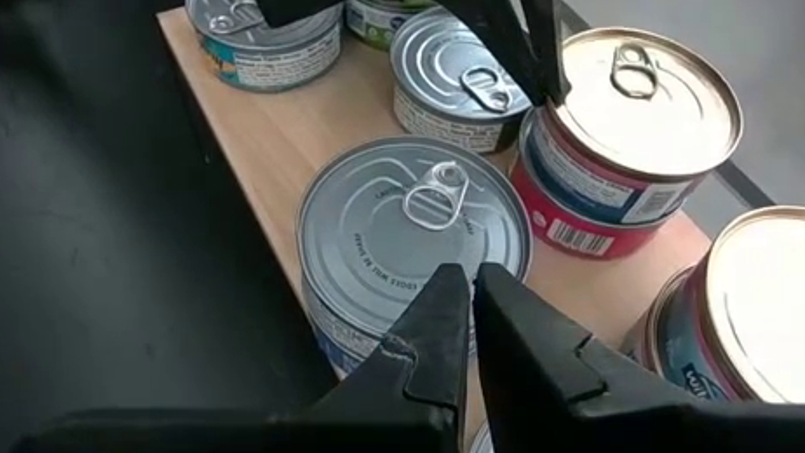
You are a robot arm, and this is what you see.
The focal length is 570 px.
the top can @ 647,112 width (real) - 3.0 in
